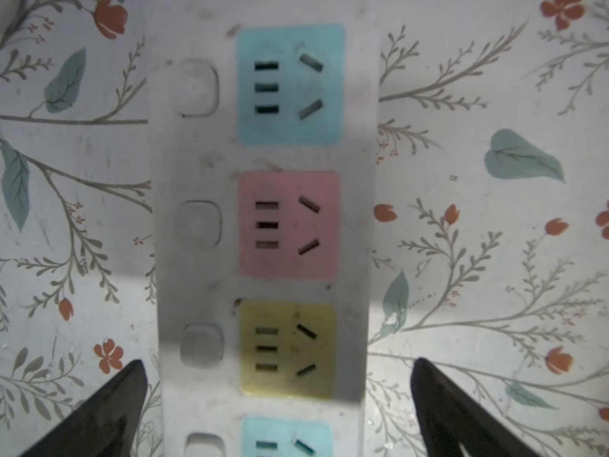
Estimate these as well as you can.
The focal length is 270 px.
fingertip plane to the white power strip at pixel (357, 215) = 1.5 centimeters
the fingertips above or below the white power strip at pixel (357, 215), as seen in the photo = below
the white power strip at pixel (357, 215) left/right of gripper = right
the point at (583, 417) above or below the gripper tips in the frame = below
